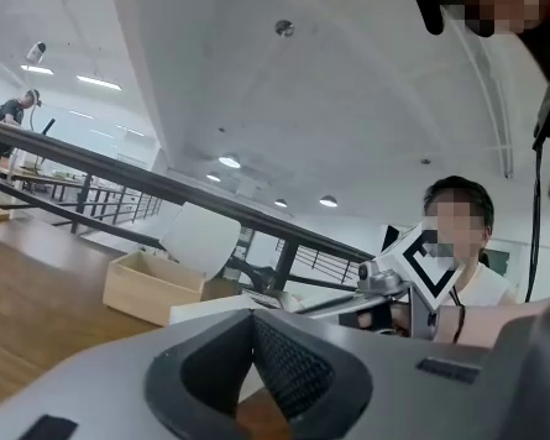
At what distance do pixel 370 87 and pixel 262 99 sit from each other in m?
1.860

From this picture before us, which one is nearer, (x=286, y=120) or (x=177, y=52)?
(x=177, y=52)

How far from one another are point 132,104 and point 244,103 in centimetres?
283.4

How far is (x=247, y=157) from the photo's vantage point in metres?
5.331

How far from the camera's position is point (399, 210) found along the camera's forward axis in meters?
5.380

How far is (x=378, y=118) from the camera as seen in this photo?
2812mm

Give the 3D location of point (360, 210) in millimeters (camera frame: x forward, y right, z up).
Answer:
(5930, 2807, 300)

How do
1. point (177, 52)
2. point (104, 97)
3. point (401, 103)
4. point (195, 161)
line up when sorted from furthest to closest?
1. point (195, 161)
2. point (104, 97)
3. point (401, 103)
4. point (177, 52)

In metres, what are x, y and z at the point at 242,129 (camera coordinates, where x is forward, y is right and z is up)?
(4.095, -0.729, 2.155)

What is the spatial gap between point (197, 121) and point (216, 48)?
220.1 centimetres

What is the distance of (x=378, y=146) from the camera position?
11.330 ft

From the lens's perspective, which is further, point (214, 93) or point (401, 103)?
point (214, 93)

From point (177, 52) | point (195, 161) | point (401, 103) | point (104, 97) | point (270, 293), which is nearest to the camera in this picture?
point (270, 293)

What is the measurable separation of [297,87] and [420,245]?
3387 millimetres

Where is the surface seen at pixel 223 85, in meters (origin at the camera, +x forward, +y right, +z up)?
(2.906, -0.905, 2.483)

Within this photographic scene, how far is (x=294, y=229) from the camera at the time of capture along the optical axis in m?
0.799

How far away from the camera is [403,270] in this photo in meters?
0.155

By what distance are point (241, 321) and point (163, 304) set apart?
0.245 metres

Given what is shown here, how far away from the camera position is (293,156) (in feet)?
15.341

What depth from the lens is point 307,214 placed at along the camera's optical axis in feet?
23.485

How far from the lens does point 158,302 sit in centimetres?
25.2

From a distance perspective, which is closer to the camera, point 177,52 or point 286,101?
point 177,52

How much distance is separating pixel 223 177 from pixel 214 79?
13.010ft
